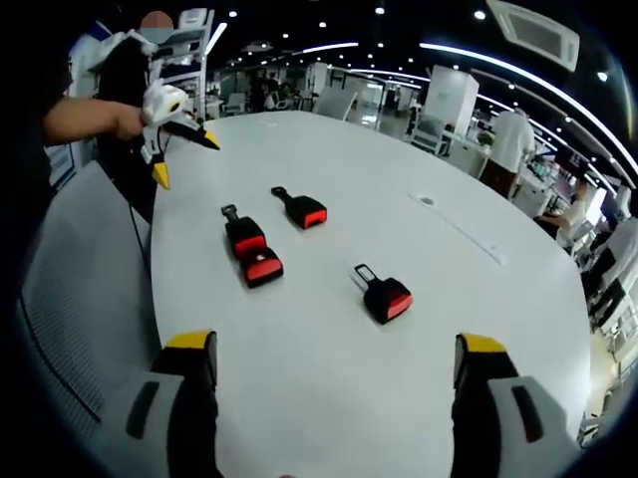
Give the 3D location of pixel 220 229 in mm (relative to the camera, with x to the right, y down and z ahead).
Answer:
(-181, -24, 331)

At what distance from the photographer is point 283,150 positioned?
66.9cm

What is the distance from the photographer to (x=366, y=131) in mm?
1113

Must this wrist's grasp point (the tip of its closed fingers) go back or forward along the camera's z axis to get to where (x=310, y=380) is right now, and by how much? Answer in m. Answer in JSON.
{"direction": "forward", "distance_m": 0.053}

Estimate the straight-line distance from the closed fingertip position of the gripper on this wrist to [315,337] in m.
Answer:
0.102

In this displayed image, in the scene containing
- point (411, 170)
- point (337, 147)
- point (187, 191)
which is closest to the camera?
point (187, 191)

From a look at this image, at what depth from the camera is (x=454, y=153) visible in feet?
9.806

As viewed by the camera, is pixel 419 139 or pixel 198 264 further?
pixel 419 139

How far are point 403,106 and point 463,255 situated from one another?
5.987 meters

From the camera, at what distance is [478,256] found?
355 mm

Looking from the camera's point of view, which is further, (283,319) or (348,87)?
(348,87)

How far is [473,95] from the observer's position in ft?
10.034

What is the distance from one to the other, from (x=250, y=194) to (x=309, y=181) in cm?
14.7

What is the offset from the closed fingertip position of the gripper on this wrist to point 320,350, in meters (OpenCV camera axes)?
(-0.010, 0.053, 0.081)

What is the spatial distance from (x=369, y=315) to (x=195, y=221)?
0.338 metres

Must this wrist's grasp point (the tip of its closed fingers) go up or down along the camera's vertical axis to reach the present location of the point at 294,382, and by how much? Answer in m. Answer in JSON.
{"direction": "down", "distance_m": 0.077}

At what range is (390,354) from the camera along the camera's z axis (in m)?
0.207

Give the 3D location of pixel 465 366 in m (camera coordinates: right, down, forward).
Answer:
(0.066, 0.058, 0.070)

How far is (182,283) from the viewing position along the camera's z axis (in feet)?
0.789

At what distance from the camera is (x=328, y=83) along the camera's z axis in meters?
4.717

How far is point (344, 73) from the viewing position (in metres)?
4.465

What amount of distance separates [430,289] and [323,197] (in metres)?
0.281

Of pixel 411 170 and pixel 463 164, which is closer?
pixel 411 170

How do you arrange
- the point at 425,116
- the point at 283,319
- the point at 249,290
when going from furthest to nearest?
the point at 425,116, the point at 249,290, the point at 283,319

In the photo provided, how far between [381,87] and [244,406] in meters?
6.702

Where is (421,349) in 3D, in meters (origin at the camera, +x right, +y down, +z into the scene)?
(0.114, 0.127, 0.211)

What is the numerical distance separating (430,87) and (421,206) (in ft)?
17.306
